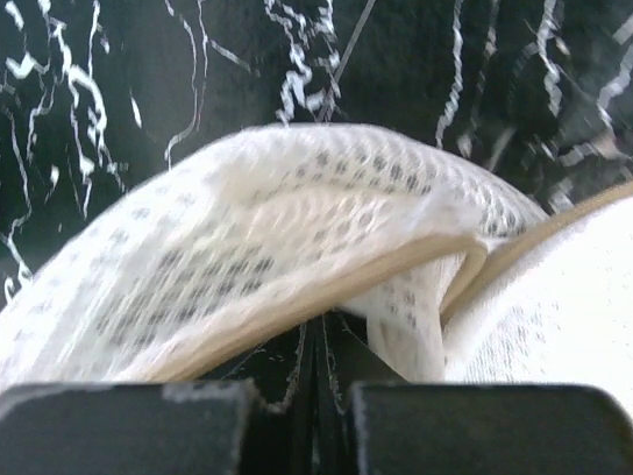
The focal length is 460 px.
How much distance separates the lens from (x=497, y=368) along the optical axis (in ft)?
0.486

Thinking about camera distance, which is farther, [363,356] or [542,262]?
[542,262]

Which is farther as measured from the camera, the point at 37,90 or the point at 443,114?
the point at 37,90

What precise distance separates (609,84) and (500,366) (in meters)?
0.091

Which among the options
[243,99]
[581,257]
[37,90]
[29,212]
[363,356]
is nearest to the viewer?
[363,356]

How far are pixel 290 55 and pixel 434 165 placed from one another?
0.063 meters

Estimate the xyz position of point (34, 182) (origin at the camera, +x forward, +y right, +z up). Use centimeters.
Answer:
(21.8, -13.6, 2.7)

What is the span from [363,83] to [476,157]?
44 millimetres

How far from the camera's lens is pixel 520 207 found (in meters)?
0.142

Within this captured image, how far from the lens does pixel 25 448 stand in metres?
0.031

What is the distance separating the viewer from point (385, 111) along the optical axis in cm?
15.2

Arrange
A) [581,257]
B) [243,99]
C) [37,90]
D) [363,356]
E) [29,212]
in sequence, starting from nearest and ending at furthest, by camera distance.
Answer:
[363,356], [581,257], [243,99], [37,90], [29,212]

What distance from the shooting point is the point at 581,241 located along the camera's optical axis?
5.29 inches

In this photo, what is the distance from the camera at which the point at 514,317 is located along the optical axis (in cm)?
14.5

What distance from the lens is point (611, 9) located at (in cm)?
12.4

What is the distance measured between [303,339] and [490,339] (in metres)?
0.074

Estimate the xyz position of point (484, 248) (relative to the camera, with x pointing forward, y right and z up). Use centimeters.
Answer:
(14.2, 5.3, -0.3)

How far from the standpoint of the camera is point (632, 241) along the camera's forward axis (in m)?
0.131

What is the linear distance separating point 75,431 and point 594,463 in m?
0.035

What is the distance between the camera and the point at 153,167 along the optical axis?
19.1 cm

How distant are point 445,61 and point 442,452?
0.442ft

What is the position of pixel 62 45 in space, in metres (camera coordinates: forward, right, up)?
(0.189, -0.106, 0.080)

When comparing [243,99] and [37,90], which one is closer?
[243,99]
